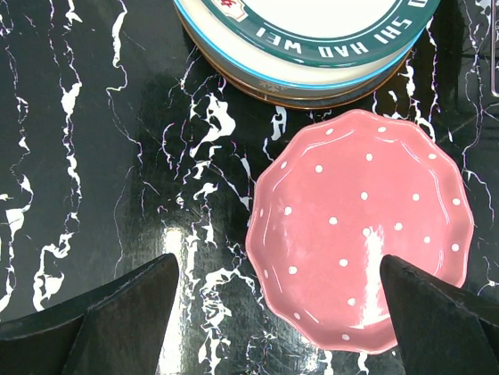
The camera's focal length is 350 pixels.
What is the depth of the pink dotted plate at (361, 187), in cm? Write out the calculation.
Real span ~ 19.2 cm
Edges: (276, 312), (439, 149)
Span in the image = sqrt((439 - 276)**2 + (312 - 149)**2) = 231 px
Depth = focal length * real span / span in the image = 350 * 19.2 / 231 = 29.1 cm
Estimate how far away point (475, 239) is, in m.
0.338
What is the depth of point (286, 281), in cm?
28.0
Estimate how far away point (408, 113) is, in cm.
33.0
